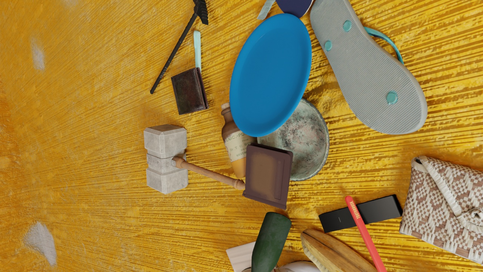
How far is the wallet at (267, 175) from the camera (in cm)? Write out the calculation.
Edges: (271, 146), (263, 203)
Real size: about 10.7 cm
Size in pixels = sqrt((271 - 263)^2 + (203 - 146)^2) = 58 px
Focal length: about 350 px
Depth = focal length * real size / size in pixels = 350 * 10.7 / 58 = 64.6 cm
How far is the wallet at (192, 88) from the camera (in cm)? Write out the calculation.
Edges: (184, 71), (194, 112)
Real size: about 10.0 cm
Size in pixels = sqrt((194 - 184)^2 + (112 - 71)^2) = 42 px
Depth = focal length * real size / size in pixels = 350 * 10.0 / 42 = 83.3 cm
